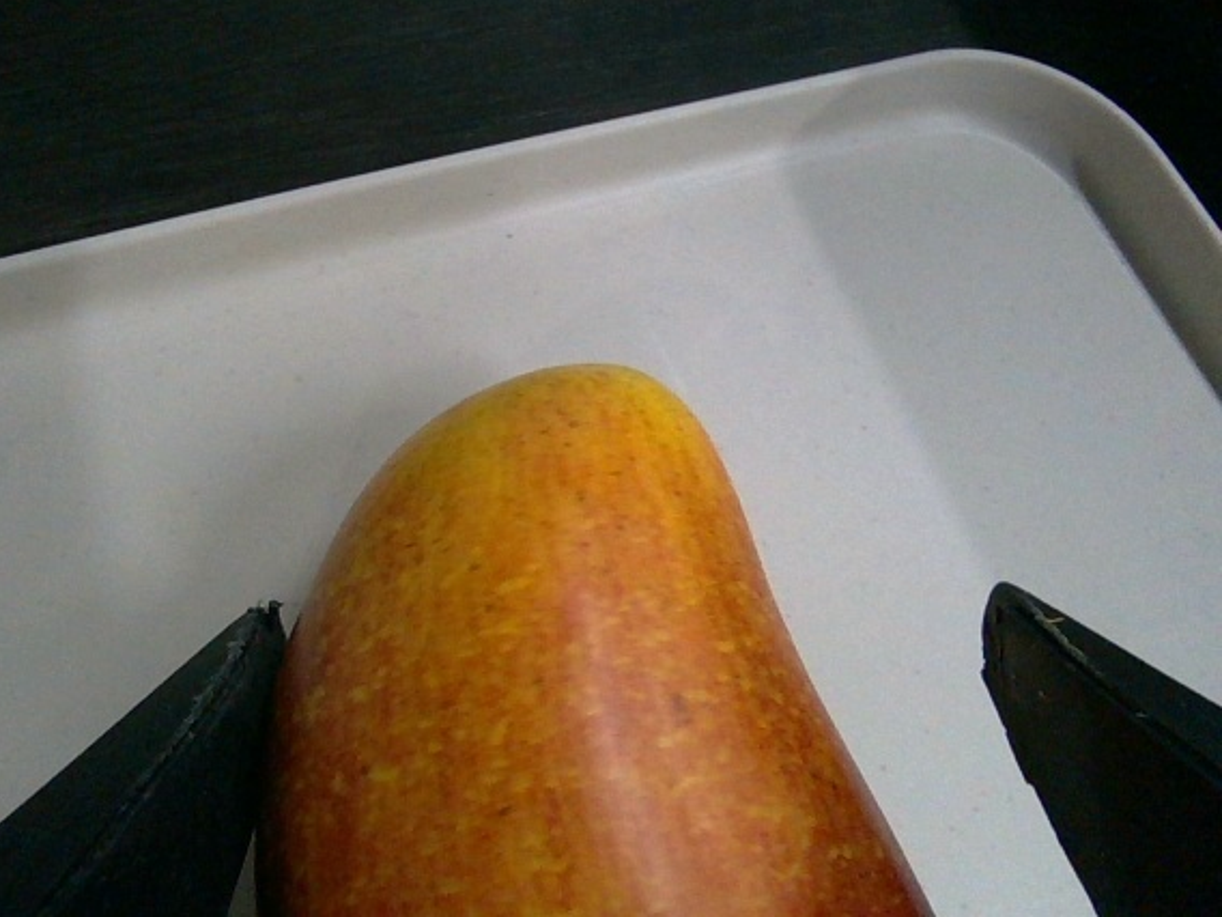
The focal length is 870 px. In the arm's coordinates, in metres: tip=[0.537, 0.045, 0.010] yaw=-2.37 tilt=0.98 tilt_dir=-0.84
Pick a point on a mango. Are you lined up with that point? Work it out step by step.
Mango: pixel (579, 681)
Where the gripper would land if lowered vertically: (629, 615)
Error right in the image ≈ -0.008 m
Error up in the image ≈ -0.011 m
Image right, in the arm's axes = (cos(yaw), sin(yaw)) = (cos(-2.37), sin(-2.37)) = (-0.717, -0.697)
Image up, in the arm's axes = (-sin(yaw), cos(yaw)) = (0.697, -0.717)
Move = error right · image right + error up · image up = -0.008 · (-0.717, -0.697) + (-0.011) · (0.697, -0.717) = (-0.002, 0.013) m
Goal = tip + move = (0.537, 0.045) + (-0.002, 0.013) = (0.535, 0.058) m
Length of the move = √((-0.002)² + 0.013²) = 0.013 m
Lined up (within 0.02 m)? 0.013 < 0.02, so yes
